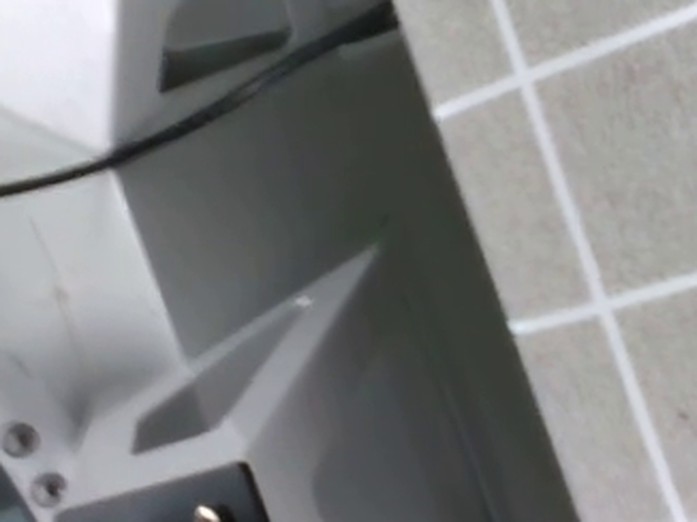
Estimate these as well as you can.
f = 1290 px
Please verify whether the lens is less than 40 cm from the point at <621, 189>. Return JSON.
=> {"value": true}
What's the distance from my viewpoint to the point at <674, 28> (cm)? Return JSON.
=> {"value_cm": 18.3}
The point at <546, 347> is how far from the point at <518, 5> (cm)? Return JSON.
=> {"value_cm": 5.2}
